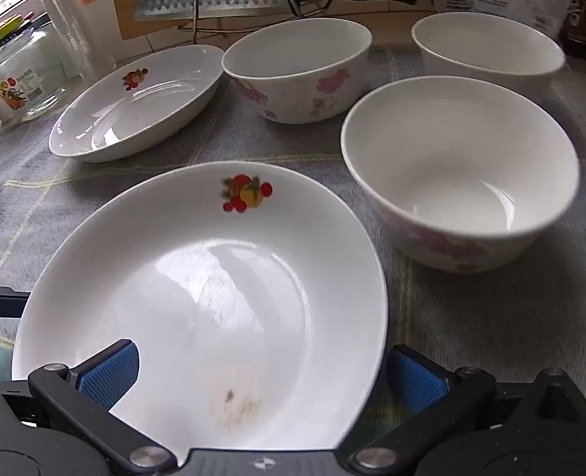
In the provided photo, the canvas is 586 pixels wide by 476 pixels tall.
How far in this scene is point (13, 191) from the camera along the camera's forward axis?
1.022 ft

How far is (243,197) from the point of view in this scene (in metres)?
0.21

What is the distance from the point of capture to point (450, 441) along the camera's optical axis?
0.189ft

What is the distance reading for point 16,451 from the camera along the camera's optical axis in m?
0.04

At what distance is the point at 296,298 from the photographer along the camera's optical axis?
0.571ft

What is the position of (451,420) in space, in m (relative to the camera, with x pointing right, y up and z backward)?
(0.033, -0.036, -0.067)

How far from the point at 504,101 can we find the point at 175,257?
200 mm

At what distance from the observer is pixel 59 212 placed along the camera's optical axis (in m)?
0.27

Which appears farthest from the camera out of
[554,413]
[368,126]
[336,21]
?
[336,21]

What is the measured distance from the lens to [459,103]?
187 millimetres

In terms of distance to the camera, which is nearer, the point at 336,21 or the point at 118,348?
the point at 118,348

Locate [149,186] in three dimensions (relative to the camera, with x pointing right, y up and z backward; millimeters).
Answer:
(-82, 31, -211)

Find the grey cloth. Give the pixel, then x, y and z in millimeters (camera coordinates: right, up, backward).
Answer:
(510, 315), at (100, -34, -153)

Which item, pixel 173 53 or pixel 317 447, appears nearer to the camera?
pixel 317 447

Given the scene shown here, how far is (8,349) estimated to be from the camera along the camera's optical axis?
196mm

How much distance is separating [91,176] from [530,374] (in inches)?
13.18

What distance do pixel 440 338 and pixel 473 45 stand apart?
23.5 cm

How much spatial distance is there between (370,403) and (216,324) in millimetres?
79
